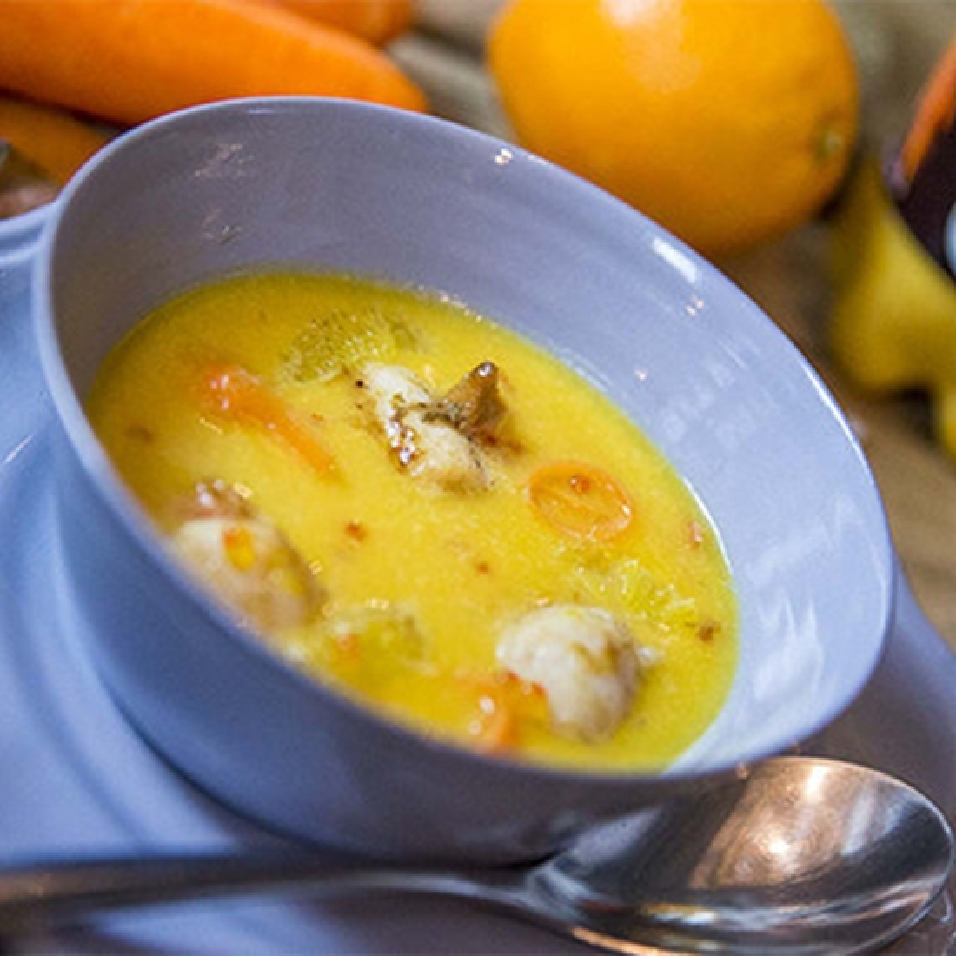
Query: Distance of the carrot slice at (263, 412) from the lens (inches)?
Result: 15.0 inches
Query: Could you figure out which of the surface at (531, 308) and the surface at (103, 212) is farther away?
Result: the surface at (531, 308)
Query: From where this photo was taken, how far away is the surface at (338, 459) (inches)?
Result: 15.0 inches
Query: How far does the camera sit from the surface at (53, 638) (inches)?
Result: 13.8 inches
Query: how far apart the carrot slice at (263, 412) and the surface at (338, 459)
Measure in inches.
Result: 0.6 inches
